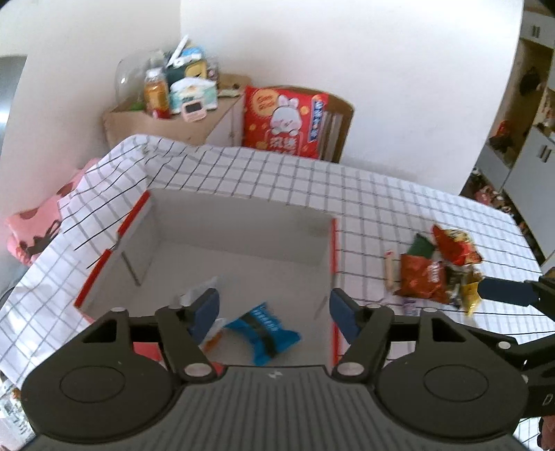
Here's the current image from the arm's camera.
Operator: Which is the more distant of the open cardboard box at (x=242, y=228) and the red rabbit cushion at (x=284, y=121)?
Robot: The red rabbit cushion.
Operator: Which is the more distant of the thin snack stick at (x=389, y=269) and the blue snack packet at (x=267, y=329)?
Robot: The thin snack stick.
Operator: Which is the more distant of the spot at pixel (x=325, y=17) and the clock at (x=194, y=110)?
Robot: The spot at pixel (x=325, y=17).
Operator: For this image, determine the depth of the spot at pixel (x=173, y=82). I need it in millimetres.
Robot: Approx. 725 mm.
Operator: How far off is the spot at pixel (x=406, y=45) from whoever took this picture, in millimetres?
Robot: Approx. 790 mm.
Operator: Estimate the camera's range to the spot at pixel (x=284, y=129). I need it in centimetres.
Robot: Approx. 101.0 cm.
